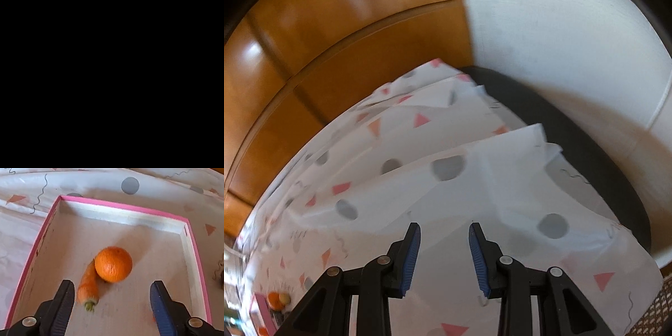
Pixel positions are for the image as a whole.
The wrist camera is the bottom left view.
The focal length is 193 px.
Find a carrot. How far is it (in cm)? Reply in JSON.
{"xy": [88, 285], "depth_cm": 18.4}
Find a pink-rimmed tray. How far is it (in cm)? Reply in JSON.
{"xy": [196, 254], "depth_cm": 22.1}
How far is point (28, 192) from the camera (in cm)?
29.8
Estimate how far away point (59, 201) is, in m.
0.26
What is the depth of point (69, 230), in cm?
25.2
